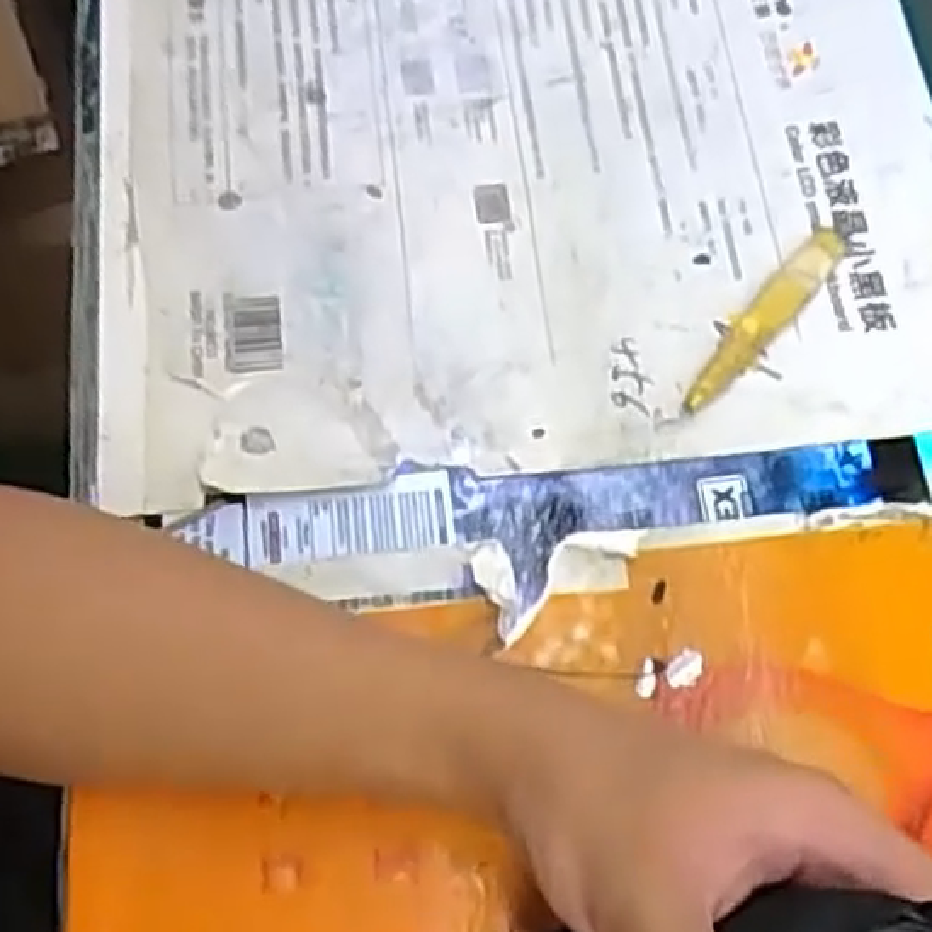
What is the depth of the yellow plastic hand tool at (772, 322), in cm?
49.1
